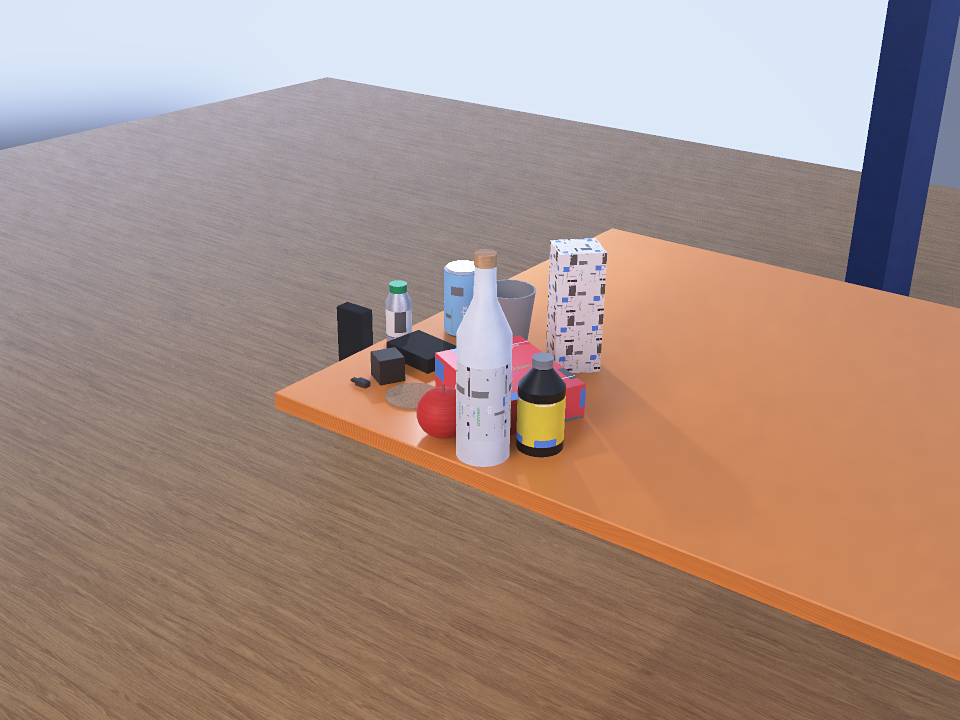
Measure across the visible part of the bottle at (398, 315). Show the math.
Physical size ≈ 9.6 cm
Edges: (397, 280), (399, 336)
Size in pixels = √((399 − 397)² + (336 − 280)²) = 56 px
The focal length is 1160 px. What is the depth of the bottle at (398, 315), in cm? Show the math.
Depth = focal length × physical size / size in pixels = 1160 × 9.6 / 56 = 198.9 cm
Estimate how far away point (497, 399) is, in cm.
157.1
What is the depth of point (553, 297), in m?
1.86
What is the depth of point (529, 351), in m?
1.83
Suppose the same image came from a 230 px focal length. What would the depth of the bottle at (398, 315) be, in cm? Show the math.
Depth = focal length × physical size / size in pixels = 230 × 9.6 / 56 = 39.4 cm
